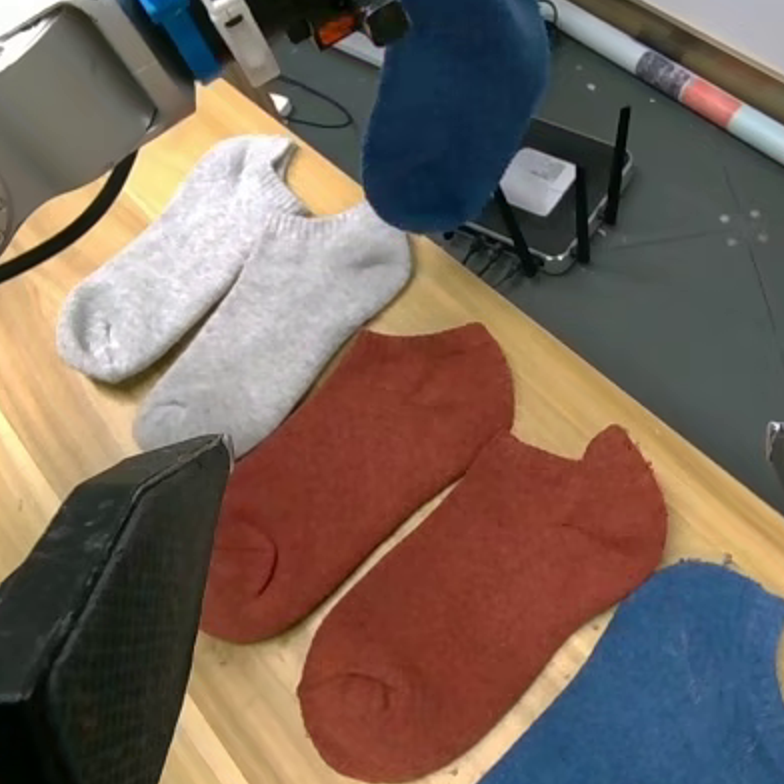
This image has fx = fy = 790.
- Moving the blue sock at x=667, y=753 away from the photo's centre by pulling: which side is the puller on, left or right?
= right
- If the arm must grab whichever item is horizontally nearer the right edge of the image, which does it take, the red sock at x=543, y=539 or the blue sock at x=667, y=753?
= the blue sock
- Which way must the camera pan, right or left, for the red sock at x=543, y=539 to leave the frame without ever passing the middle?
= left
